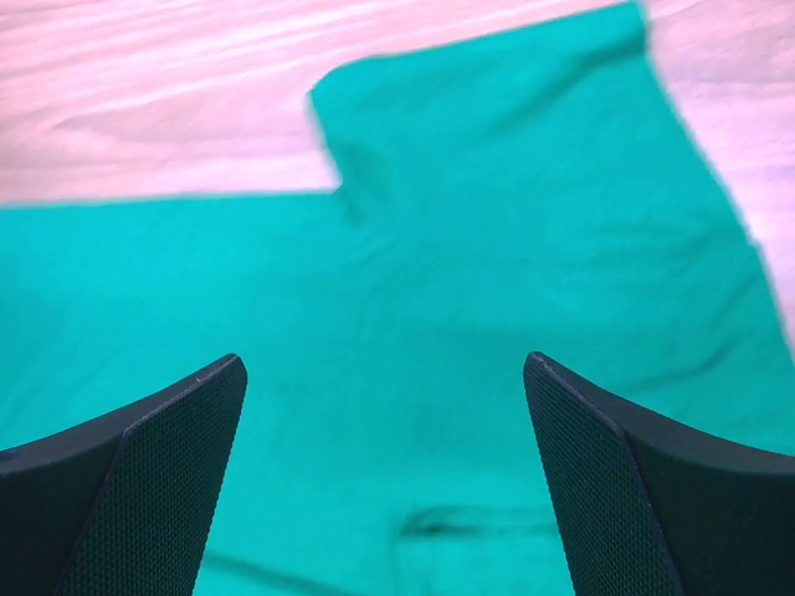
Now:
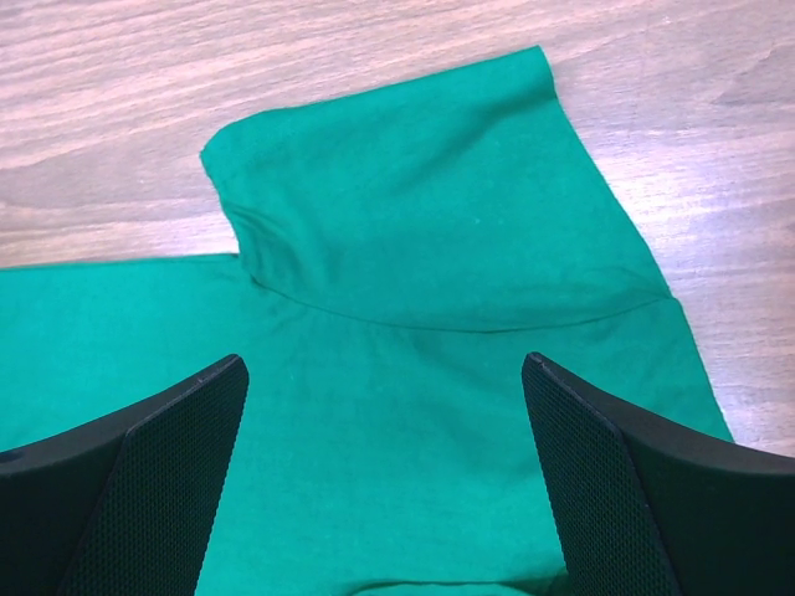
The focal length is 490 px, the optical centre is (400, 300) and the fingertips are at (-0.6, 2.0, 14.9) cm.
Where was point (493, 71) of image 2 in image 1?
[592, 23]
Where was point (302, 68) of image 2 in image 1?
[408, 20]
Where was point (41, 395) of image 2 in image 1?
[134, 318]
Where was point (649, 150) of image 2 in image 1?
[735, 102]
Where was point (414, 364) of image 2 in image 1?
[495, 297]
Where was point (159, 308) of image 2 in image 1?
[256, 239]
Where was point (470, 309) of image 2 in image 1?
[553, 246]
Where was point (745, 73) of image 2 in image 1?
out of view
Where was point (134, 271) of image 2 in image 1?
[234, 204]
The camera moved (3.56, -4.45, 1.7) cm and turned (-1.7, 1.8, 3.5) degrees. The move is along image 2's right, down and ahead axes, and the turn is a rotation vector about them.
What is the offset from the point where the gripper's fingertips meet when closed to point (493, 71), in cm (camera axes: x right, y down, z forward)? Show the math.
Same point in image 1: (592, 23)
Lens distortion: small
With the camera's turn undone = (592, 23) rotated by (1.7, -1.8, -3.5) degrees = (560, -4)
Shift in y = -4 - 71 = -75 px
Pixels from centre = -4 - 300 = -304 px
Depth = (focal length * move down - pixels from centre * move ahead) / shift = (490 * (-4.45) - (-304) * 1.7) / (-75) = (-2180.5 - (-516.8)) / (-75) = -1663.7 / (-75) = 22.2 cm
Right of the camera = (x - centre x) * depth / focal length = (493 - 400) * 22.2 / 490 = 4.2 cm
Down from the camera = (y - centre y) * depth / focal length = (71 - 300) * 22.2 / 490 = -10.4 cm
Offset = (right, down, depth) - fingertips = (4.2, -10.4, 22.2) - (-0.6, 2.0, 14.9) = (4.8, -12.4, 7.3) cm
Would closing now pinch that exact spot? no
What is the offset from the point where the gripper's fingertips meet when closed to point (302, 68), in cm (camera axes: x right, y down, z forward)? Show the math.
Same point in image 1: (408, 20)
Lens distortion: small
With the camera's turn undone = (408, 20) rotated by (1.7, -1.8, -3.5) degrees = (375, 1)
Shift in x = 375 - 302 = 73 px
Pixels from centre = 375 - 400 = -25 px
Depth = (focal length * move right - pixels from centre * move ahead) / shift = (490 * 3.56 - (-25) * 1.7) / 73 = (1744.4 - (-42.5)) / 73 = 1786.9 / 73 = 24.5 cm
Right of the camera ~ -5.0 cm
Down from the camera ~ -11.7 cm
Offset = (right, down, depth) - fingertips = (-5.0, -11.7, 24.5) - (-0.6, 2.0, 14.9) = (-4.4, -13.7, 9.6) cm
Would closing now pinch that exact spot? no
